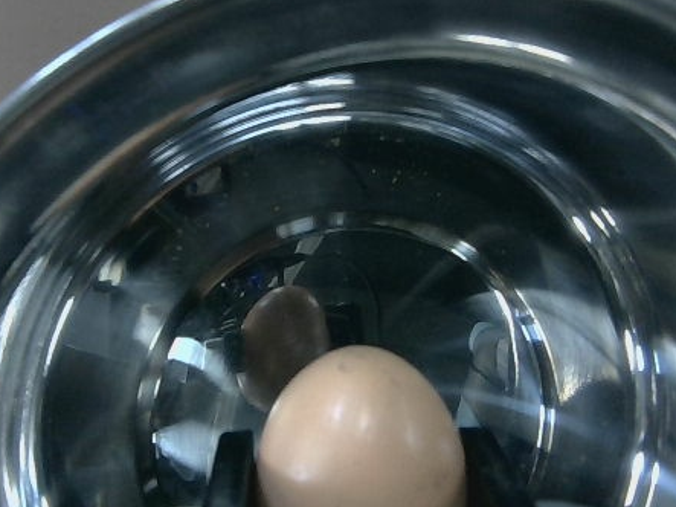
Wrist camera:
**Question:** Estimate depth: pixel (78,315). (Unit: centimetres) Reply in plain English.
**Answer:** That's 19.5 cm.

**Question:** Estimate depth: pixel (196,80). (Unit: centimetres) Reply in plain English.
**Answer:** That's 13.9 cm.

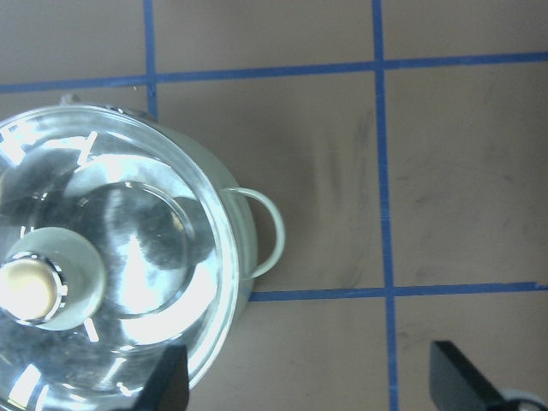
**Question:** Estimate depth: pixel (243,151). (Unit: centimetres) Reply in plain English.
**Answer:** That's 42.3 cm.

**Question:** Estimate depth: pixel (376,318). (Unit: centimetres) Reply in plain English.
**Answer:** That's 42.3 cm.

